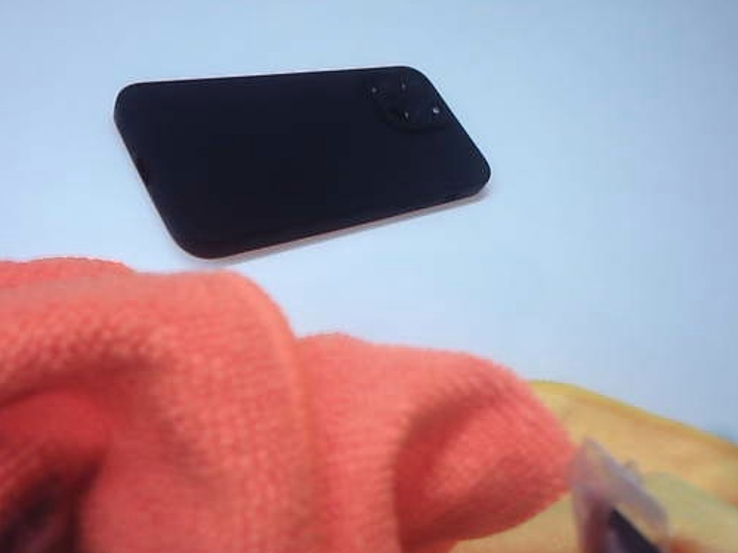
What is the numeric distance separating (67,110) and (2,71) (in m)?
0.027

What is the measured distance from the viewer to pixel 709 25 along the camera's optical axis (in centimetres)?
58.9

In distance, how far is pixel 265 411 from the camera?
97 mm

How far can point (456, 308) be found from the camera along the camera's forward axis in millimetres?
283

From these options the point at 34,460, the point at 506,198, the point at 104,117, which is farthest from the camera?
the point at 506,198

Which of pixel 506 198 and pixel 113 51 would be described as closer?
pixel 113 51

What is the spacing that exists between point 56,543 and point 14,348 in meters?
0.025

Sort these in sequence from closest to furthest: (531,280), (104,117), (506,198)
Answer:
(104,117), (531,280), (506,198)

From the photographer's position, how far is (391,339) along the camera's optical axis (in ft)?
0.854

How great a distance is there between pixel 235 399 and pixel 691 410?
0.277 meters

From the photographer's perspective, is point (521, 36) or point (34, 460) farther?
point (521, 36)

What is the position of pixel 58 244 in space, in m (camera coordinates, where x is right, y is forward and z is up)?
(-0.102, 0.224, 0.011)

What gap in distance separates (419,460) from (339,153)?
0.197 m

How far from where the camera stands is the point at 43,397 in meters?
0.092

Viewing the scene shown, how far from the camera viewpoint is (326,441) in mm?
106

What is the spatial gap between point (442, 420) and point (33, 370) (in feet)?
0.204

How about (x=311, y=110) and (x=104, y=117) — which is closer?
(x=104, y=117)

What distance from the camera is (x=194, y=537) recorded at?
95 mm

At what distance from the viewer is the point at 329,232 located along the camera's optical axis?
276mm

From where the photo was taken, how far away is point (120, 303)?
0.092 metres

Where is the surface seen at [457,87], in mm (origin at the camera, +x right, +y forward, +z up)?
(50, 372, 106)

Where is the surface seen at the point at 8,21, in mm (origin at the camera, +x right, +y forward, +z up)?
(-141, 265, 100)

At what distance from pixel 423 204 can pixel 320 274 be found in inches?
2.71
